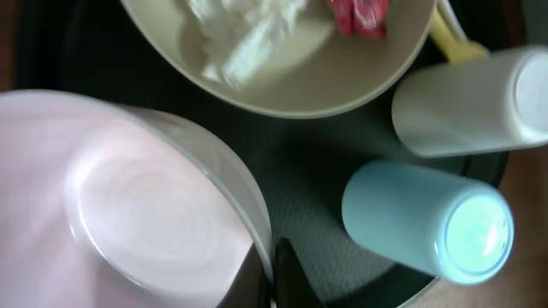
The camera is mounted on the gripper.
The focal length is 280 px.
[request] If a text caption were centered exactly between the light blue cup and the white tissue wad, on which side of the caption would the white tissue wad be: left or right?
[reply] Left.
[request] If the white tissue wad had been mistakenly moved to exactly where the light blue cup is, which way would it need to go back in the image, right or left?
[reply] Left.
